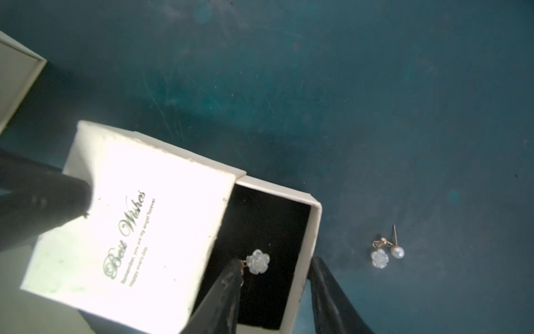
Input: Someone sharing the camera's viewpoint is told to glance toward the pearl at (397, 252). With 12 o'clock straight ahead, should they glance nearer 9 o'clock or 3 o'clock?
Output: 3 o'clock
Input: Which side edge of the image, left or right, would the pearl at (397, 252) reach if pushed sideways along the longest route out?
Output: Left
